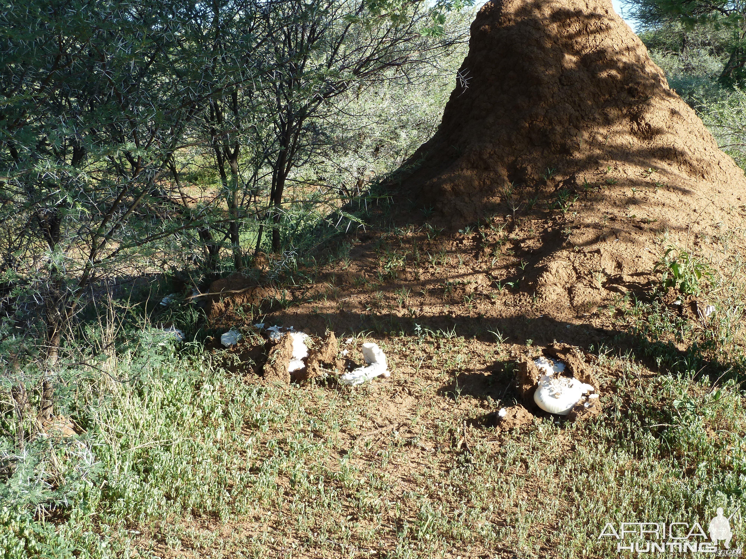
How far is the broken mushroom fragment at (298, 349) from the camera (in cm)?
487.5
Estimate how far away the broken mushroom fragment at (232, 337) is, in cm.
518.0
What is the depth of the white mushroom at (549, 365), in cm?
431.6
